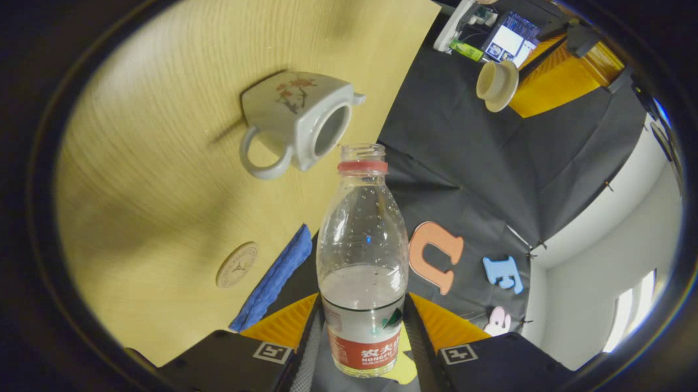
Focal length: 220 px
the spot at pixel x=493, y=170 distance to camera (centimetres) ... 94.0
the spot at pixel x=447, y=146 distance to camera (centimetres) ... 97.5
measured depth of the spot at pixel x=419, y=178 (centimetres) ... 107.7
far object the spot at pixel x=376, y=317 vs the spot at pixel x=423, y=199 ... spot at pixel x=423, y=199
